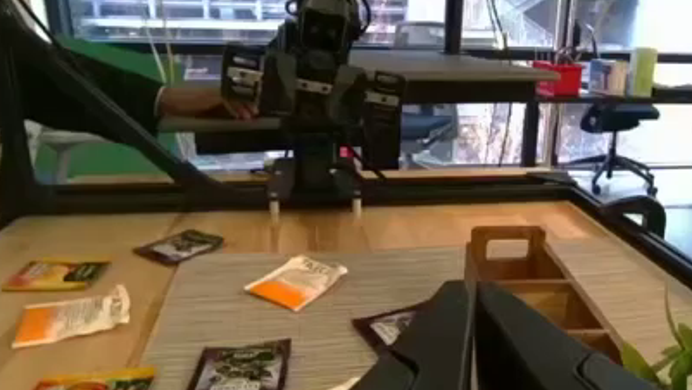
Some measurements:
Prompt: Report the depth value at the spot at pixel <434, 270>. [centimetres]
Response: 57.2 cm

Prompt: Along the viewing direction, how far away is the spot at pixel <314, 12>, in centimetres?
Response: 57.7 cm

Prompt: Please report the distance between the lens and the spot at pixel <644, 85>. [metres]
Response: 2.382 m

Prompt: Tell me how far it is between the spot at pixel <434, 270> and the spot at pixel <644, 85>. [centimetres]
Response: 228.0 cm

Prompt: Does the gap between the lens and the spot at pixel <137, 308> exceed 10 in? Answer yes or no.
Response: Yes

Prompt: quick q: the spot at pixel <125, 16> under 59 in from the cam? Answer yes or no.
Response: No

